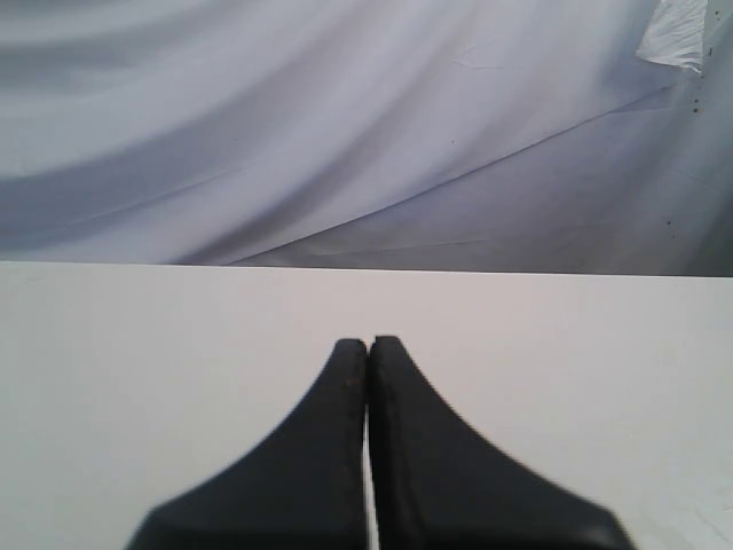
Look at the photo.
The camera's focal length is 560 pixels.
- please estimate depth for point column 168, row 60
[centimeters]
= 65.9
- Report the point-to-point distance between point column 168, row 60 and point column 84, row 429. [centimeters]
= 46.7
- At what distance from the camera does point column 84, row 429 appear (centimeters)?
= 32.7
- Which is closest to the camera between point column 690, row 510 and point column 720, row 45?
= point column 690, row 510
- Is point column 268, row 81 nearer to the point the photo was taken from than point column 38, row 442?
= no
